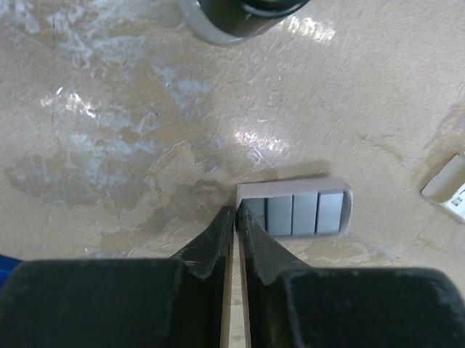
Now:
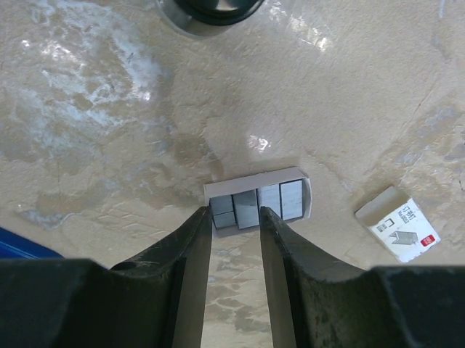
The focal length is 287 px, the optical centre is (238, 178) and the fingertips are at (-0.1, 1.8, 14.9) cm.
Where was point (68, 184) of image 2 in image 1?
[128, 219]
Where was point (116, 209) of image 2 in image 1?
[177, 235]
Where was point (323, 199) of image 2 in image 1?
[384, 183]
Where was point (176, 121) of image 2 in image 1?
[222, 134]
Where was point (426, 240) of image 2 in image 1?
out of view
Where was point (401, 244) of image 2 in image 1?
out of view
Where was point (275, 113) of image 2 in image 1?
[321, 104]
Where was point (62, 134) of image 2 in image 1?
[115, 171]
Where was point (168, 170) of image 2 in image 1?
[222, 186]
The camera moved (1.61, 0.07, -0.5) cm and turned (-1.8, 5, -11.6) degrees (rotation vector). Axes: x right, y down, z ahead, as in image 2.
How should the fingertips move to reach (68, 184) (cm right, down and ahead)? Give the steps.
In image 1: (128, 219)
Lens distortion: small
With the camera's turn undone = (128, 219) rotated by (1.8, -5, 11.6) degrees = (93, 185)
Shift in x = 93 - 68 = 25 px
Pixels from centre = 93 - 238 = -145 px
Depth = (focal length * move right - pixels from centre * move ahead) / shift = (287 * 1.61 - (-145) * (-0.5)) / 25 = (462.07 - 72.5) / 25 = 389.57 / 25 = 15.6 cm
Right of the camera = (x - centre x) * depth / focal length = (68 - 238) * 15.6 / 287 = -9.2 cm
Down from the camera = (y - centre y) * depth / focal length = (184 - 178) * 15.6 / 287 = 0.3 cm
From the fingertips = (right, down, depth) - fingertips = (-9.2, 0.3, 15.6) - (-0.1, 1.8, 14.9) = (-9.1, -1.5, 0.7) cm
Is that point where the fingertips would close? no
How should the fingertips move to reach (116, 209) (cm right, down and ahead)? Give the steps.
In image 1: (177, 235)
Lens distortion: small
With the camera's turn undone = (177, 235) rotated by (1.8, -5, 11.6) degrees = (141, 211)
Shift in x = 141 - 116 = 25 px
Pixels from centre = 141 - 238 = -97 px
Depth = (focal length * move right - pixels from centre * move ahead) / shift = (287 * 1.61 - (-97) * (-0.5)) / 25 = (462.07 - 48.5) / 25 = 413.57 / 25 = 16.5 cm
Right of the camera = (x - centre x) * depth / focal length = (116 - 238) * 16.5 / 287 = -7.0 cm
Down from the camera = (y - centre y) * depth / focal length = (209 - 178) * 16.5 / 287 = 1.8 cm
From the fingertips = (right, down, depth) - fingertips = (-7.0, 1.8, 16.5) - (-0.1, 1.8, 14.9) = (-6.9, 0.0, 1.6) cm
Is that point where the fingertips would close? no
